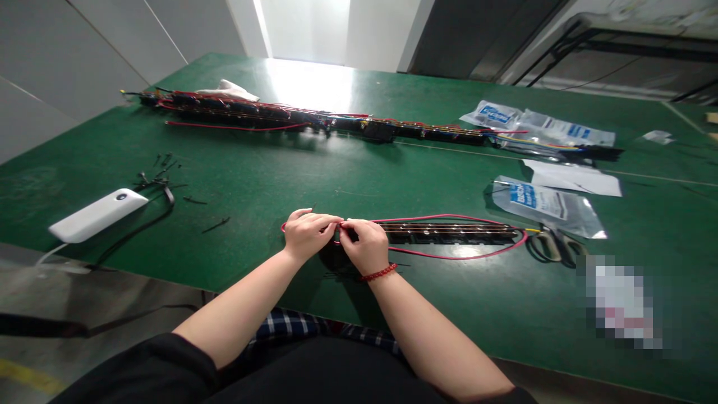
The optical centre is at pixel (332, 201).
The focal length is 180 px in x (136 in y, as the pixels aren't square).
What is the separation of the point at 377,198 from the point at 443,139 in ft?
1.24

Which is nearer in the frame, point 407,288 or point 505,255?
point 407,288

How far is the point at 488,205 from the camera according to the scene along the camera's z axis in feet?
1.44

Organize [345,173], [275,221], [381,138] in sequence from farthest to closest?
[381,138] > [345,173] > [275,221]

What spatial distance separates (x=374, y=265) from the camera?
29.6 centimetres

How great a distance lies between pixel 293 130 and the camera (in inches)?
23.50

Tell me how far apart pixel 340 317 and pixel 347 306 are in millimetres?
23

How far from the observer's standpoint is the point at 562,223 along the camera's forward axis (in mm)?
403

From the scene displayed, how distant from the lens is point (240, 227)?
39.7 cm

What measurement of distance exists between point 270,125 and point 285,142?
0.10m

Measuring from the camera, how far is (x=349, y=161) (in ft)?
1.70

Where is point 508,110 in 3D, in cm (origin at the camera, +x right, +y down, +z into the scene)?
(62.3, -42.8, 63.6)

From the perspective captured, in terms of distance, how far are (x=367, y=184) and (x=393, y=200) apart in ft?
0.27

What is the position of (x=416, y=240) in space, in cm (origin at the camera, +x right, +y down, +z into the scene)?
(17.2, 10.8, 37.3)

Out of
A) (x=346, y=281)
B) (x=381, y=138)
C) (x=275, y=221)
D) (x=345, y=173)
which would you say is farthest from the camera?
(x=381, y=138)

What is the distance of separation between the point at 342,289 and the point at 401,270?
0.12 m

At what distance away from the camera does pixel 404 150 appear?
55.2cm

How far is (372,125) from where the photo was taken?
0.55 metres

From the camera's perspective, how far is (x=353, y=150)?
0.55m

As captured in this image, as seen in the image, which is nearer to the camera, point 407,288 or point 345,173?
point 407,288

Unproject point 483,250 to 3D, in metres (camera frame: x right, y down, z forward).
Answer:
(0.315, 0.136, 0.376)

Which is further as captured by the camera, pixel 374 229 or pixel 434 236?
pixel 434 236

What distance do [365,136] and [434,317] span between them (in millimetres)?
595
